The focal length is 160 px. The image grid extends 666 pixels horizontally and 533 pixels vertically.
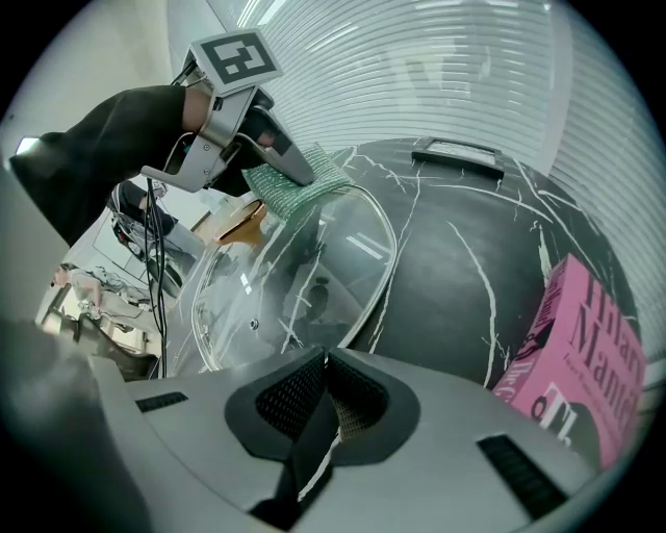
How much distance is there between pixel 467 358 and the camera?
0.078 m

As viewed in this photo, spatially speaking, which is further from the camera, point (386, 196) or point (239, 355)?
point (386, 196)

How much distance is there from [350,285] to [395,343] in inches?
2.42

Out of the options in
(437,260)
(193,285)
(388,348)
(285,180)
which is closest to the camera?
(388,348)

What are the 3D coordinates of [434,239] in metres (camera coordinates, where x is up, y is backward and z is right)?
(0.029, -0.136, 0.100)

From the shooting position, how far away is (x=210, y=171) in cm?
11.5

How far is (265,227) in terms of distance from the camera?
0.249 metres

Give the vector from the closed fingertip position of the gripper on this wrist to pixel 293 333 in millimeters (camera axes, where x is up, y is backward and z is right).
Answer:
(-5, -26, -28)

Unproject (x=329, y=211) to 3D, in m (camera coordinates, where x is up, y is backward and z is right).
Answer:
(0.081, -0.211, -0.004)

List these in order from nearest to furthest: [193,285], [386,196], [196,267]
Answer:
[386,196] < [193,285] < [196,267]

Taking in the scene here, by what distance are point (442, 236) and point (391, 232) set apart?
5.2cm

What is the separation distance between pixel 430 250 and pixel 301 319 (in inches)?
5.36

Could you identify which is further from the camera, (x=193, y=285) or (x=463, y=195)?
(x=193, y=285)

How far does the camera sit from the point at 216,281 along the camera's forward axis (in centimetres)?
22.1

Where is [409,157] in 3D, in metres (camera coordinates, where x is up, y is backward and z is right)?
(0.208, -0.236, 0.143)

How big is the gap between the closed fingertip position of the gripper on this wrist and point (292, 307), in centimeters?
5.4

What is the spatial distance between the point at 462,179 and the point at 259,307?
31.7 centimetres

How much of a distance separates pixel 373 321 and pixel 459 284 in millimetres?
78

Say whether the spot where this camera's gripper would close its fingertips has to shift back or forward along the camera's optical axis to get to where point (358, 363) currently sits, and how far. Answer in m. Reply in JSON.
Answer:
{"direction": "back", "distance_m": 0.027}

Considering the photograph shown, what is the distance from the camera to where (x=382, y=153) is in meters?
0.275

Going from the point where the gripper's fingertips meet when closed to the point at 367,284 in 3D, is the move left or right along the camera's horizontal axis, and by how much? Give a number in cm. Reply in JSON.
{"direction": "right", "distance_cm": 3.8}

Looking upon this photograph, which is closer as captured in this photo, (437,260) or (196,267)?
(437,260)

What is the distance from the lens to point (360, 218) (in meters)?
0.183

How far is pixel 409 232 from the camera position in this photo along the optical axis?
14.9 centimetres

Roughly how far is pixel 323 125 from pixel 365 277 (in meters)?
0.750

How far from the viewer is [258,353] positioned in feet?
0.432

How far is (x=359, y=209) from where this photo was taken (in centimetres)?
19.2
